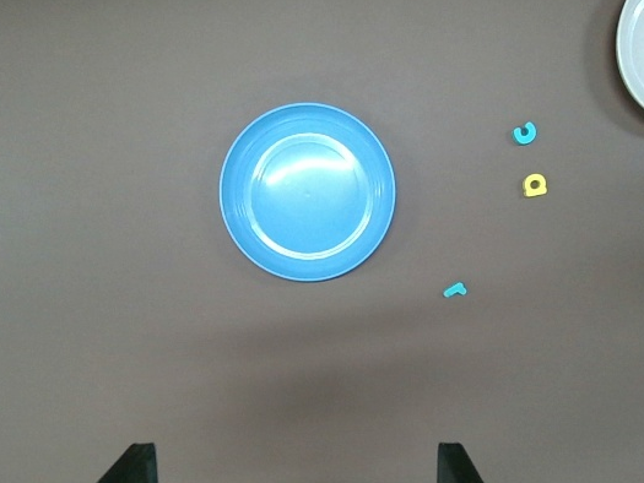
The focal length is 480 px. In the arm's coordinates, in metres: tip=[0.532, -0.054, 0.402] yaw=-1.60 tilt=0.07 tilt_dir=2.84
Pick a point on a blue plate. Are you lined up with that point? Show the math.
Blue plate: at (307, 189)
Spot straight below the gripper: (326, 274)
Offset right in the picture ≈ -0.022 m
Offset up in the picture ≈ 0.096 m
Picture right, in the arm's axes = (cos(yaw), sin(yaw)) = (cos(-1.60), sin(-1.60)) = (-0.029, -1.000)
Picture up, in the arm's axes = (-sin(yaw), cos(yaw)) = (1.000, -0.029)
Move = offset right · picture right + offset up · picture up = -0.022 · (-0.029, -1.000) + 0.096 · (1.000, -0.029) = (0.097, 0.019) m
Goal = tip + move = (0.532, -0.054) + (0.097, 0.019) = (0.629, -0.035) m
Distance to move = √(0.097² + 0.019²) = 0.099 m
Lined up (within 0.02 m)? 0.099 ≥ 0.02, so no
